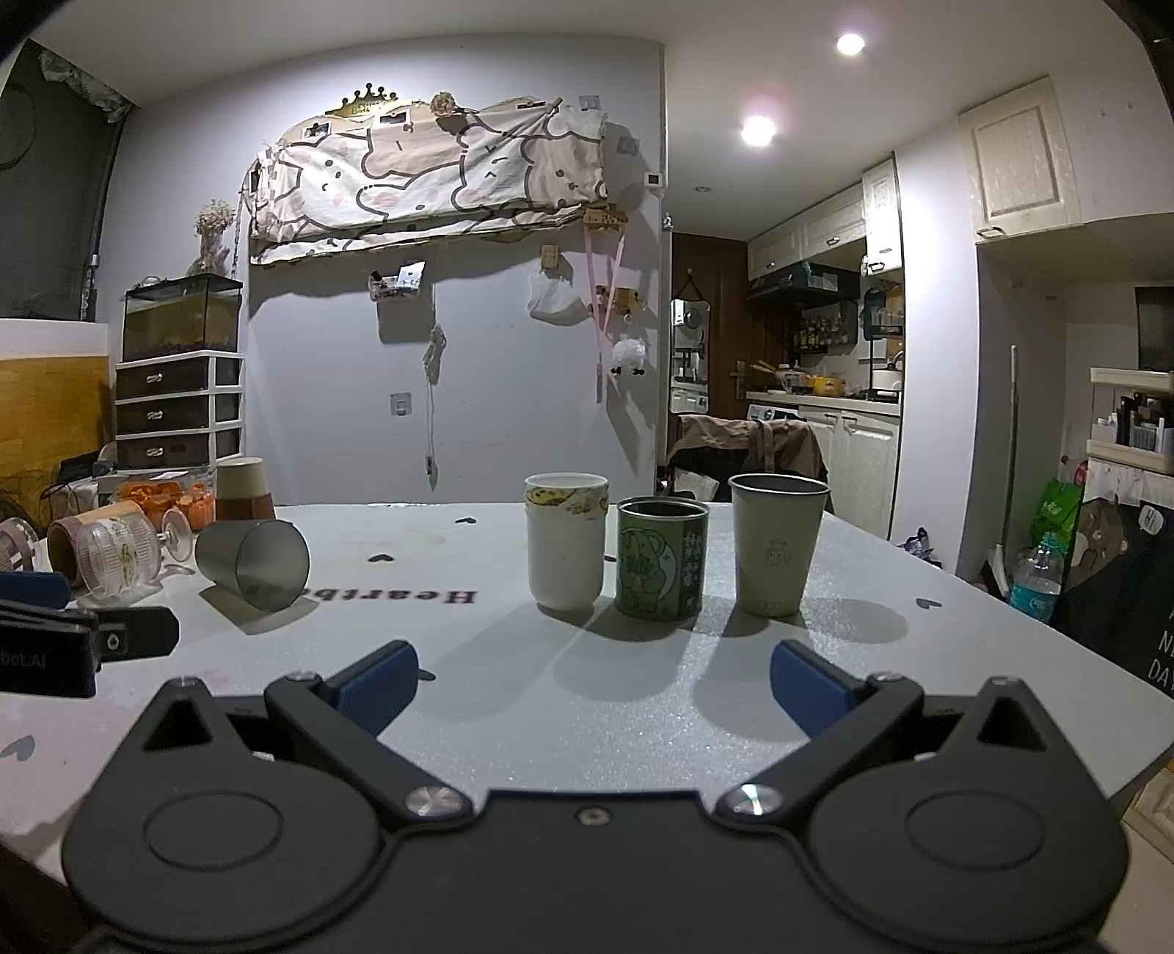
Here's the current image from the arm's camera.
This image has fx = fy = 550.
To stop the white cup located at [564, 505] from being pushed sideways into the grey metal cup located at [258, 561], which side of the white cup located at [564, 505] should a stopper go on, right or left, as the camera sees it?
left
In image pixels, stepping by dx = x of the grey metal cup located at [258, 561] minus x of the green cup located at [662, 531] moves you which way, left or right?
left
